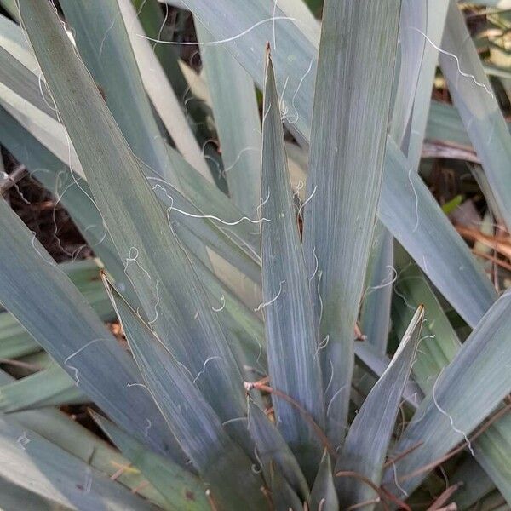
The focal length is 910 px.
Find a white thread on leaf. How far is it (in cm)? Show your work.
Location: (223, 40)
Opposite edges: (140, 37), (295, 20)
Apparent span = √((295 − 140)² + (37 − 20)²) = 156 px
Actual span ≈ 8.2 cm
Distance from the camera = focal length × actual span / apparent span = 910 × 8.2 / 156 = 47.8 cm
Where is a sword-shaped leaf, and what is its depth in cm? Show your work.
Location: (287, 296)
Opposite edges: (270, 58), (307, 477)
Apparent span = √((307 − 270)² + (477 − 58)²) = 421 px
Actual span ≈ 20.4 cm
Distance from the camera = focal length × actual span / apparent span = 910 × 20.4 / 421 = 44.1 cm
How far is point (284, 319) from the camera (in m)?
0.44
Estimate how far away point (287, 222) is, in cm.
41.7
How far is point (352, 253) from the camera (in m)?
0.45
